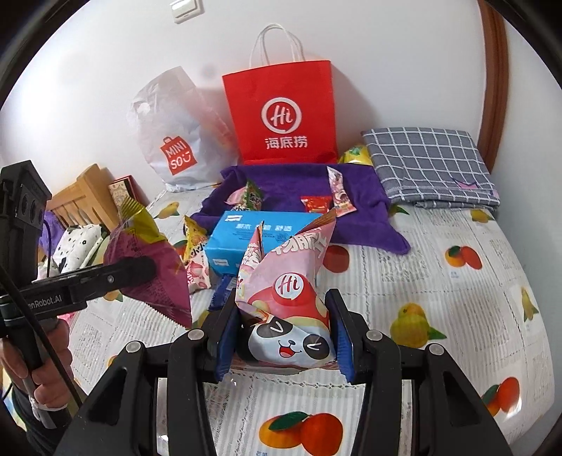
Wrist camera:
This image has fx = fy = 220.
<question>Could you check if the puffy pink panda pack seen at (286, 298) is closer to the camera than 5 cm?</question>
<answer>no</answer>
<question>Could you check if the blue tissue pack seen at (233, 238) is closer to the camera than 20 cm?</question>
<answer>no</answer>
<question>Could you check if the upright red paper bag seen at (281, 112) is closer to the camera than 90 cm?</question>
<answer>yes</answer>
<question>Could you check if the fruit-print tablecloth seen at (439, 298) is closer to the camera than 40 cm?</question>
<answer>yes</answer>
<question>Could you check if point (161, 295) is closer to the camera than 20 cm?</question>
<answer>yes</answer>
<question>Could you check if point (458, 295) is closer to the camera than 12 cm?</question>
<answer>no</answer>
